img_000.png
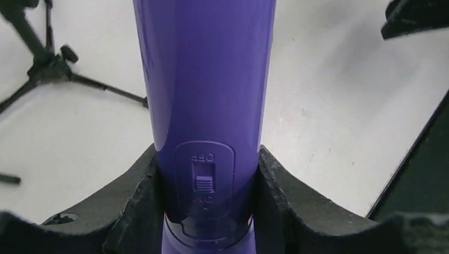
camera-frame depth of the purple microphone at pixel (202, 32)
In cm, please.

7.7

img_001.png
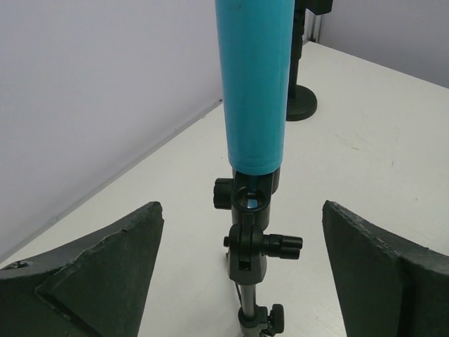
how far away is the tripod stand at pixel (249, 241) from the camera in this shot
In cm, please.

17.1

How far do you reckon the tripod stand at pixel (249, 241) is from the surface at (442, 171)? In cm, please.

48.1

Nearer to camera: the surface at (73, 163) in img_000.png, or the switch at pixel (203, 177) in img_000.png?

switch at pixel (203, 177) in img_000.png

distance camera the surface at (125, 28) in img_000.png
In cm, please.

42.8

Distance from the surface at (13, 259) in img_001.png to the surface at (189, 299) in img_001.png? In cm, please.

29.0

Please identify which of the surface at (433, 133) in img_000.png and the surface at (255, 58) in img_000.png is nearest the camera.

surface at (255, 58) in img_000.png

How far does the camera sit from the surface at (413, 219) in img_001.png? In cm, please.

43.8

